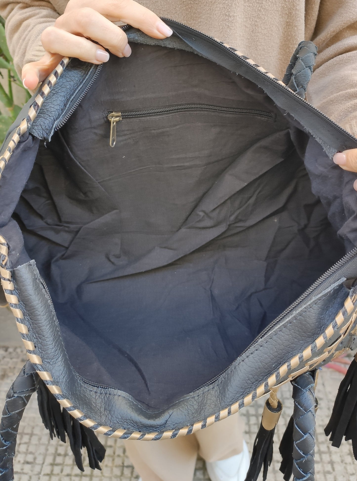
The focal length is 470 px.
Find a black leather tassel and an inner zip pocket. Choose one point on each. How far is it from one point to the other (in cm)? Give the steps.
Black leather tassel: pixel (69, 427), depth ≈ 48.2 cm
Inner zip pocket: pixel (177, 109), depth ≈ 51.4 cm
Offset in the image plane ≈ 35.0 cm
Depth offset = 51.4 - 48.2 = 3.2 cm
Total distance = √(offset in the image plane² + depth offset²) = √(35.0² + 3.2²) = 35.1 cm
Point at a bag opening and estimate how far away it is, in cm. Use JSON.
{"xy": [173, 222], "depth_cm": 58.3}
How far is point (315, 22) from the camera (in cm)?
55.5
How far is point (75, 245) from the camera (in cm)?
56.4
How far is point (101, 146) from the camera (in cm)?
51.8
